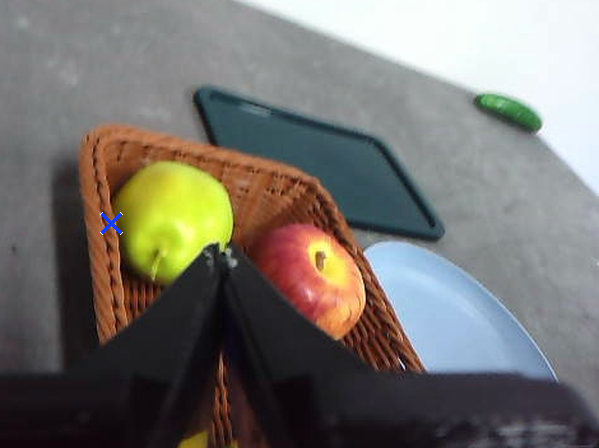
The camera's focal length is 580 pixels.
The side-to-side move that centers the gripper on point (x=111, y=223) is 0.056 m to the left.
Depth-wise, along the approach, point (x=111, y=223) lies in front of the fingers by 0.146 m.
